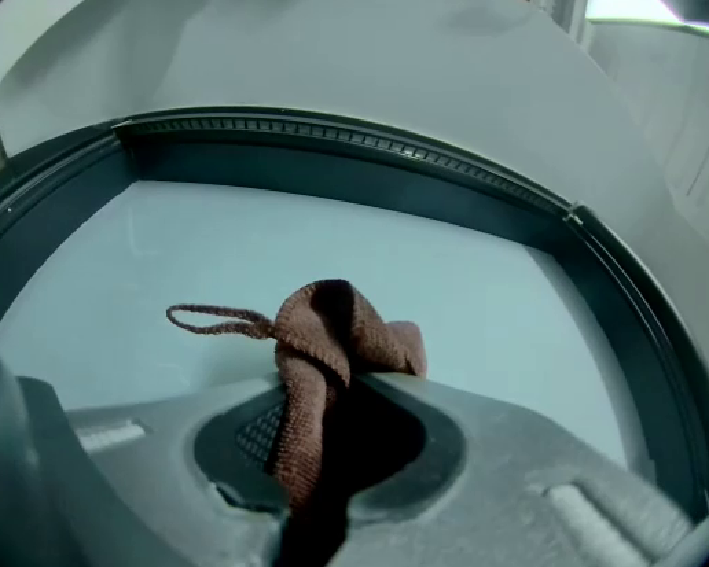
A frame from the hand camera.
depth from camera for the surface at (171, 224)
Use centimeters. 16.2 cm.
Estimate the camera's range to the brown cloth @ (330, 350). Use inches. 3.8 in.
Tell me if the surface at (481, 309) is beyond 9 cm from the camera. Yes.
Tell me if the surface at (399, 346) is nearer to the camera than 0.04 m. No.
